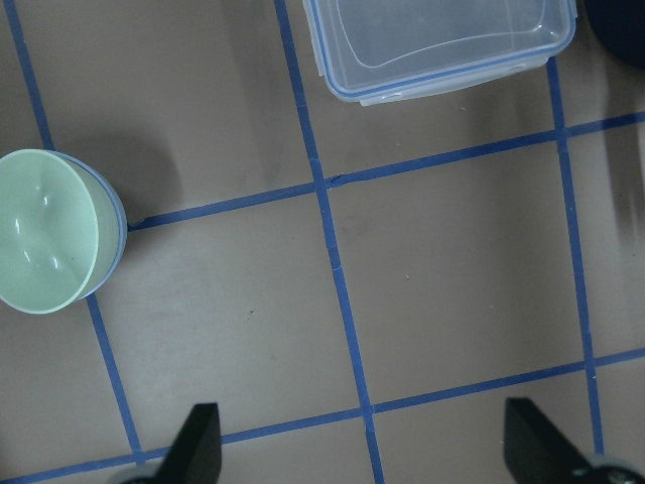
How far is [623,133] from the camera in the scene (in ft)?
1.480

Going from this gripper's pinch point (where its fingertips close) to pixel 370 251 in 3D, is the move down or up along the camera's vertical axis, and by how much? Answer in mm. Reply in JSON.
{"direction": "up", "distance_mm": 48}

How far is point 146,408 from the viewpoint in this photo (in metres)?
0.485

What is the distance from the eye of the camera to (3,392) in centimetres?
48.0

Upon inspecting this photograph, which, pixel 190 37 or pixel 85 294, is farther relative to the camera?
pixel 190 37

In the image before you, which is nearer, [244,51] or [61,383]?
[244,51]

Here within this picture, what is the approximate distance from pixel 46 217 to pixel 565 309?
0.516 meters

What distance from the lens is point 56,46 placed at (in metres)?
0.431

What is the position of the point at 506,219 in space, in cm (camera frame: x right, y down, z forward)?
(17.8, -2.2, 46.0)

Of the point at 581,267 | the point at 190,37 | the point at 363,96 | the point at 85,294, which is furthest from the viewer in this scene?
the point at 581,267

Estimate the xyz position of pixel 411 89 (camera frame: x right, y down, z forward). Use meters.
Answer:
(0.069, -0.121, 0.372)

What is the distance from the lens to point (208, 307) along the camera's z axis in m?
0.470

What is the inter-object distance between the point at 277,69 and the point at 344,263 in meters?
0.195

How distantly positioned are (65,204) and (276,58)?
0.242 metres

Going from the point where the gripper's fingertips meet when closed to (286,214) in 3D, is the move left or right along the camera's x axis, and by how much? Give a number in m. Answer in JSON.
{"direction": "left", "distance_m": 0.049}

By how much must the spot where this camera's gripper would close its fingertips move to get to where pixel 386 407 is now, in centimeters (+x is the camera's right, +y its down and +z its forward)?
(5.3, 11.6, 33.0)

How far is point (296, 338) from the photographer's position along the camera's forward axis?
477mm

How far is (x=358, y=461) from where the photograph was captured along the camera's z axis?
49.9cm

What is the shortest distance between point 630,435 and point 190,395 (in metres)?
0.470

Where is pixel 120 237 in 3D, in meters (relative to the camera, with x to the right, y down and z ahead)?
(-0.179, -0.004, 0.410)

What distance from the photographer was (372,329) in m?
0.476

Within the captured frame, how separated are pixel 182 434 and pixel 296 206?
1.125 ft

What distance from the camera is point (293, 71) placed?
0.438 meters

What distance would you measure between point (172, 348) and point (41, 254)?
0.152 meters

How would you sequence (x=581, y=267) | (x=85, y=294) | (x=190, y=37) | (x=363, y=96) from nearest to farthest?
(x=363, y=96), (x=85, y=294), (x=190, y=37), (x=581, y=267)

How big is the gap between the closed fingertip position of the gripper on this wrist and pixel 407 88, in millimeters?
281

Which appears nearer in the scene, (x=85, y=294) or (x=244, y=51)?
(x=85, y=294)
